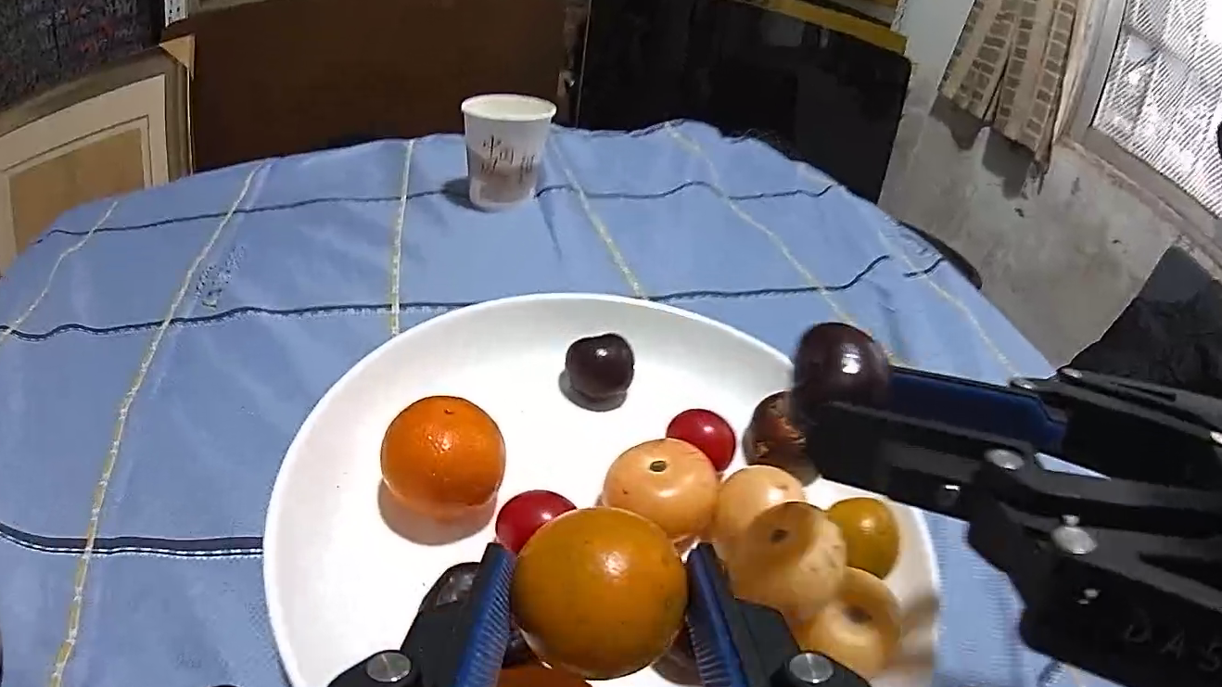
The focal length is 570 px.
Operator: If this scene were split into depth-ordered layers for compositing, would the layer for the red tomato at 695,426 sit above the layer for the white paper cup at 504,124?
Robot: yes
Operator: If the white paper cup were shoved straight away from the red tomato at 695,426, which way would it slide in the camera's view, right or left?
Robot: left
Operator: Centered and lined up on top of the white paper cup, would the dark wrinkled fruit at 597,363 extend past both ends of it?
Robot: no
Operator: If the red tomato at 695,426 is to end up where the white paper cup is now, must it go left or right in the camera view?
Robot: left
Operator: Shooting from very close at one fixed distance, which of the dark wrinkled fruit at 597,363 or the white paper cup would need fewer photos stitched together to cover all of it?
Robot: the dark wrinkled fruit
